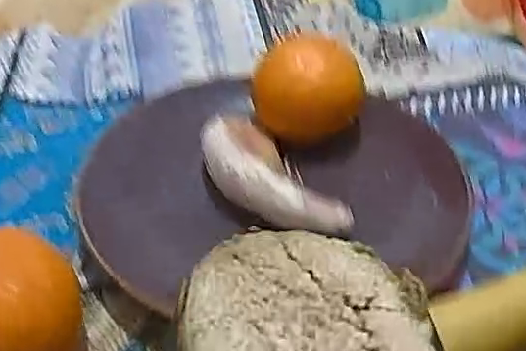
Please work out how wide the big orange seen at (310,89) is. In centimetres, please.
6.3 centimetres
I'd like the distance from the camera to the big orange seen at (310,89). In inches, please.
12.6 inches
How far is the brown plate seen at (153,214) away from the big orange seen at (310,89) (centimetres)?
10.5 centimetres
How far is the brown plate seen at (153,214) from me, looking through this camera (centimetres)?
28.8 centimetres
